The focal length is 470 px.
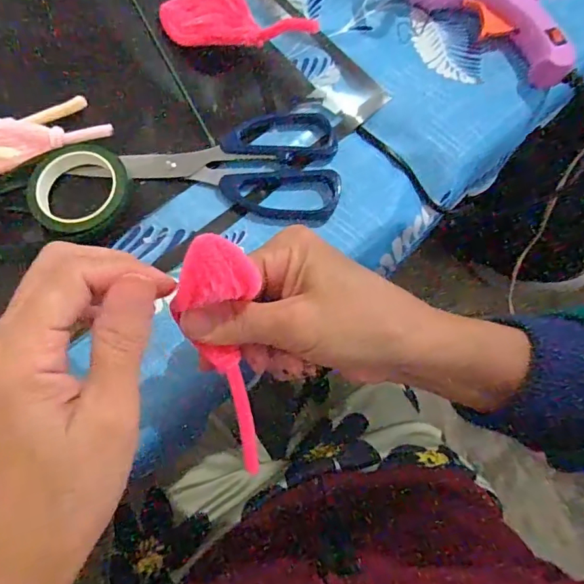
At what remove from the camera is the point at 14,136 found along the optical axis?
0.276m

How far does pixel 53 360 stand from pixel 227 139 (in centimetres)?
19.3

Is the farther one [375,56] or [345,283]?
[375,56]

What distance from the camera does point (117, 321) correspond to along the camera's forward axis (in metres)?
0.164

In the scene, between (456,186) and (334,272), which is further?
(456,186)

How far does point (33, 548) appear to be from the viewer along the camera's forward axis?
0.154 metres

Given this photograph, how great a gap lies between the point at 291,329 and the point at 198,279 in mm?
47

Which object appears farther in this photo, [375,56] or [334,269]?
[375,56]

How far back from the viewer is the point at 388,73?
33.1cm

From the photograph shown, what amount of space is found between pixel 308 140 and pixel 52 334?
21.1 centimetres

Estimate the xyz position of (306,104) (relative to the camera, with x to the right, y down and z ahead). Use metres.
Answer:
(0.010, -0.129, 0.316)

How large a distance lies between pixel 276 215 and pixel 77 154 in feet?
0.417

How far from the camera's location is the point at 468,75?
337 millimetres

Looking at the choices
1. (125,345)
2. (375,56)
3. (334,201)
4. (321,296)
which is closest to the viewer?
(125,345)

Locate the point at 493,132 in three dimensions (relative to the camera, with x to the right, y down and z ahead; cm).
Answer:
(14.1, -11.2, 33.2)

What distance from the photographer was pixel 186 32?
29.8 cm

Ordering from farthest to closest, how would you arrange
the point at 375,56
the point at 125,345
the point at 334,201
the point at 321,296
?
the point at 375,56 → the point at 334,201 → the point at 321,296 → the point at 125,345

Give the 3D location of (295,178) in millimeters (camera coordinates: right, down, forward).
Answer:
(2, -74, 301)

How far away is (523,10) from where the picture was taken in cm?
33.6

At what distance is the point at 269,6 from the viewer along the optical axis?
0.330 m

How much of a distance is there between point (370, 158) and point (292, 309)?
15.5 centimetres

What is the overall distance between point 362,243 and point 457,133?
10.5 centimetres

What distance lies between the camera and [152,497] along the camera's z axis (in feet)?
1.498
